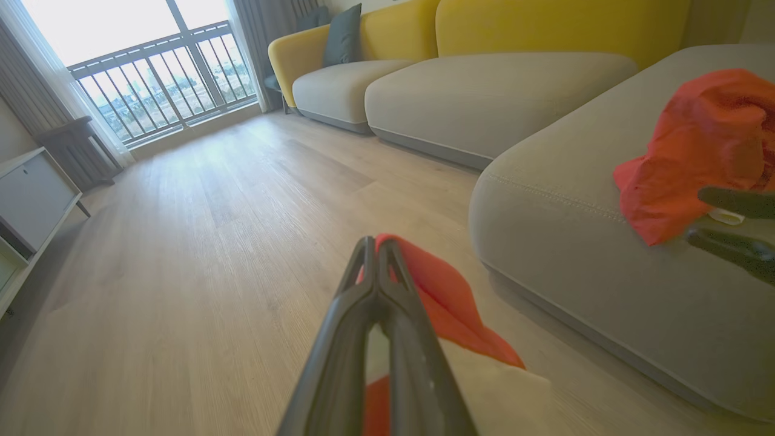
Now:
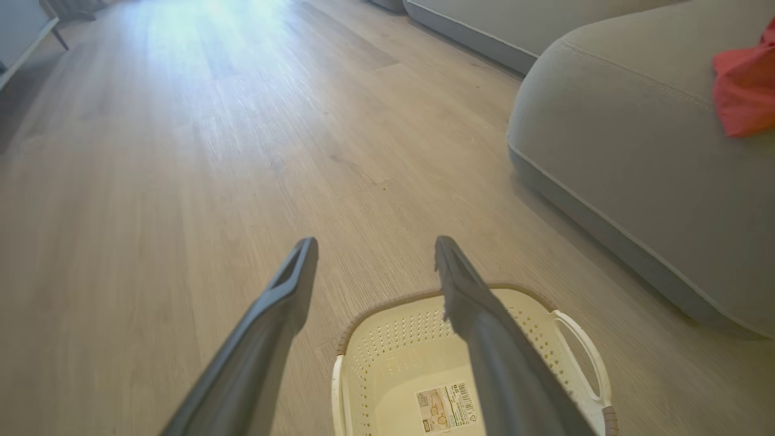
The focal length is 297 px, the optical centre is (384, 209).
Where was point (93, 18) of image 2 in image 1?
[112, 183]
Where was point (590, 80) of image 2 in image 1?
[517, 203]
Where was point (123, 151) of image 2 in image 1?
[136, 314]
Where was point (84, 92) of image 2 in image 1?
[102, 258]
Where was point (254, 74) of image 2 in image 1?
[251, 215]
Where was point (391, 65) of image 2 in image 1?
[369, 184]
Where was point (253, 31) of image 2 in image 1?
[249, 173]
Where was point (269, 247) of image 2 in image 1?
[270, 399]
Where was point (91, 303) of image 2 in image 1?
out of view
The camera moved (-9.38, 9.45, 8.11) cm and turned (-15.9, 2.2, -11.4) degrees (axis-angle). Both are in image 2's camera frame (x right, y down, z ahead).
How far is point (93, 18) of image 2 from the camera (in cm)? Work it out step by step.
Same point in image 1: (112, 183)
Lens distortion: too large to triangulate
Depth by eye ~ 213.6 cm
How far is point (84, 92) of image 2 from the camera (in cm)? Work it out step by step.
Same point in image 1: (102, 258)
Lens distortion: too large to triangulate
Depth by eye ~ 128.1 cm
